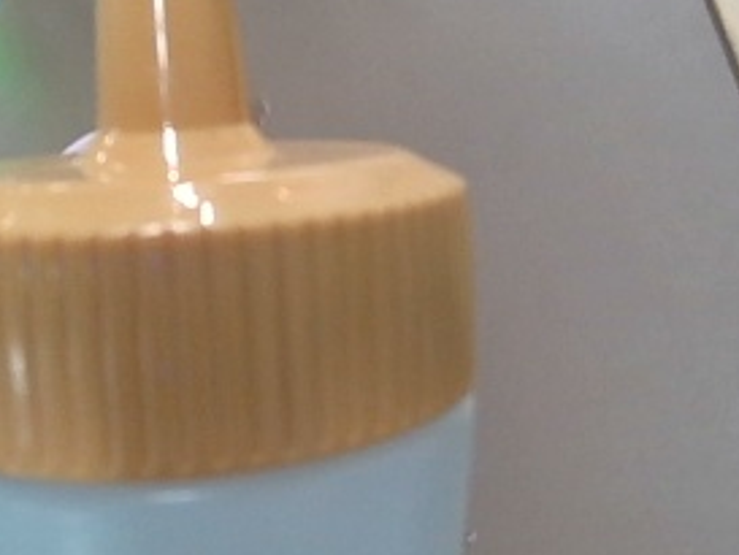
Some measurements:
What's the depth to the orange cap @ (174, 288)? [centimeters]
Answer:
8.2
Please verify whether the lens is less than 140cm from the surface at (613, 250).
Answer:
yes
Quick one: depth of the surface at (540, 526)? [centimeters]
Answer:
52.6
